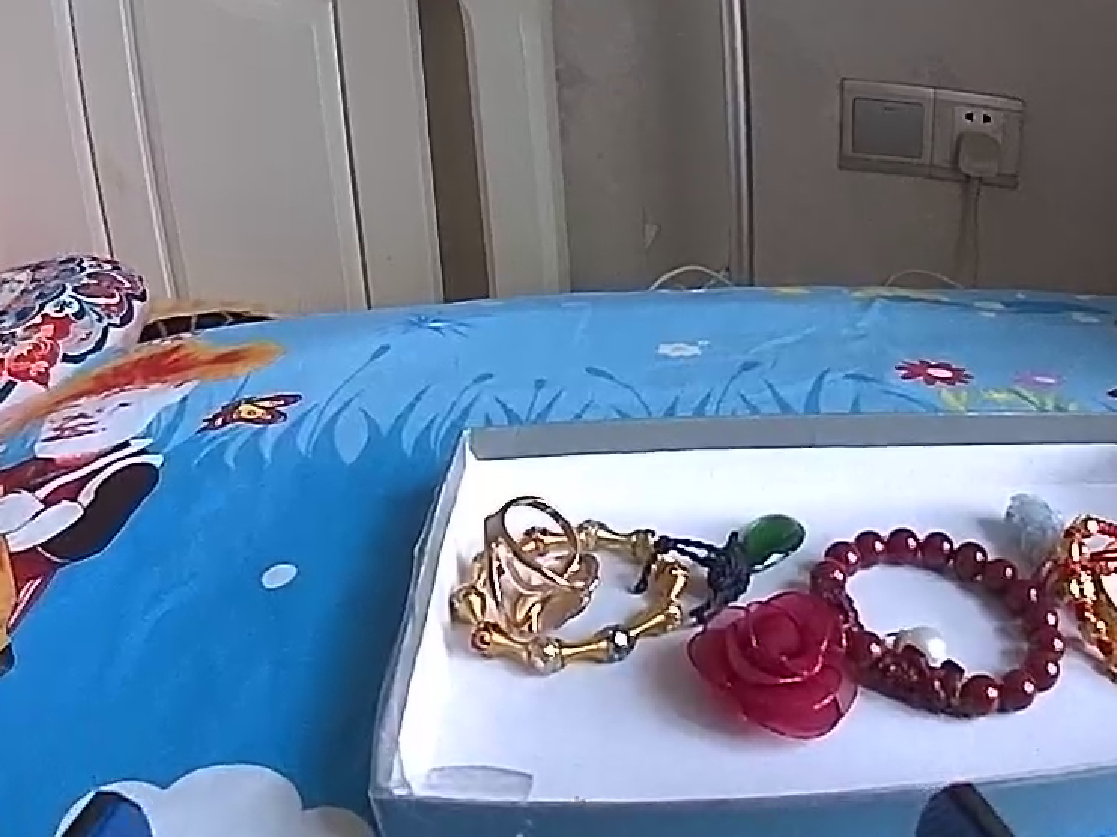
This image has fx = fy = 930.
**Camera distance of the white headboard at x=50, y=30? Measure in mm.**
roughly 827 millimeters

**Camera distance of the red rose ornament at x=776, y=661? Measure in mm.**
roughly 230 millimeters

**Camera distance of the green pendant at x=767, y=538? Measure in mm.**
roughly 302 millimeters

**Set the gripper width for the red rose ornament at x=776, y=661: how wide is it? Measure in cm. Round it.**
roughly 4 centimeters

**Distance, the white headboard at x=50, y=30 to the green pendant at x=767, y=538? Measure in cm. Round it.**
roughly 100 centimeters

